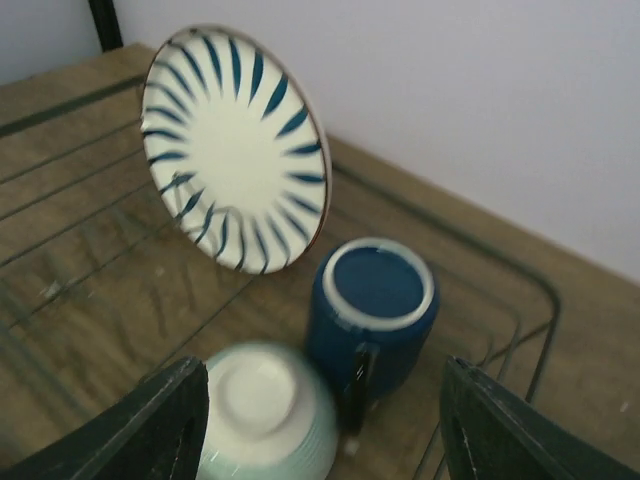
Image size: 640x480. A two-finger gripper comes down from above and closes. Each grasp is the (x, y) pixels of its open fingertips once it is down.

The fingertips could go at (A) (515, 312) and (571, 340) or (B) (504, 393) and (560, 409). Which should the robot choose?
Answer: B

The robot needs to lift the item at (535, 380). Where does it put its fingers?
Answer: [[522, 351], [556, 373]]

